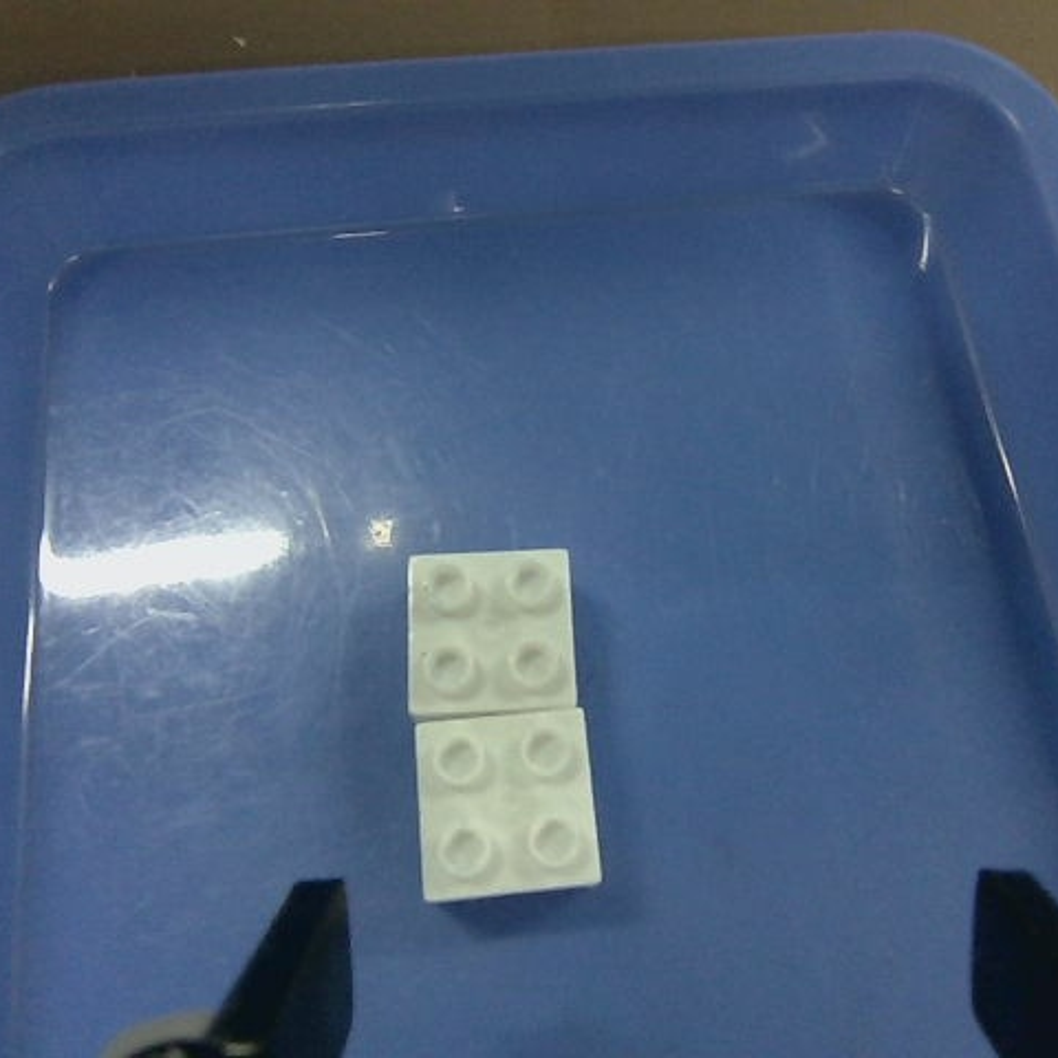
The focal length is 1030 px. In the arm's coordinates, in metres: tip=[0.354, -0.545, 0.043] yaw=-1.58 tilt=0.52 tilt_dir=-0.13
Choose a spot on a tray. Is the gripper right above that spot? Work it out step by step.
Tray: pixel (763, 325)
Spot straight below the gripper: (627, 912)
Gap right in the picture ≈ 0.037 m
Gap up in the picture ≈ 0.131 m
Picture right, in the arm's axes = (cos(yaw), sin(yaw)) = (cos(-1.58), sin(-1.58)) = (-0.009, -1.000)
Picture up, in the arm's axes = (-sin(yaw), cos(yaw)) = (1.000, -0.009)
Move = gap right × picture right + gap up × picture up = 0.037 × (-0.009, -1.000) + 0.131 × (1.000, -0.009) = (0.131, -0.038) m
New position = tip + move = (0.354, -0.545) + (0.131, -0.038) = (0.485, -0.583) m
Length of the move = √(0.131² + (-0.038)²) = 0.136 m
Lined up (within 0.02 m)? 0.136 ≥ 0.02, so no
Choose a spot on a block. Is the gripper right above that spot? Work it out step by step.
Block: pixel (503, 781)
Spot straight below the gripper: (627, 912)
Gap right in the picture ≈ -0.024 m
Gap up in the picture ≈ 0.022 m
Picture right, in the arm's axes = (cos(yaw), sin(yaw)) = (cos(-1.58), sin(-1.58)) = (-0.009, -1.000)
Picture up, in the arm's axes = (-sin(yaw), cos(yaw)) = (1.000, -0.009)
Move = gap right × picture right + gap up × picture up = -0.024 × (-0.009, -1.000) + 0.022 × (1.000, -0.009) = (0.022, 0.024) m
New position = tip + move = (0.354, -0.545) + (0.022, 0.024) = (0.376, -0.521) m
Length of the move = √(0.022² + 0.024²) = 0.033 m
Lined up (within 0.02 m)? 0.033 ≥ 0.02, so no
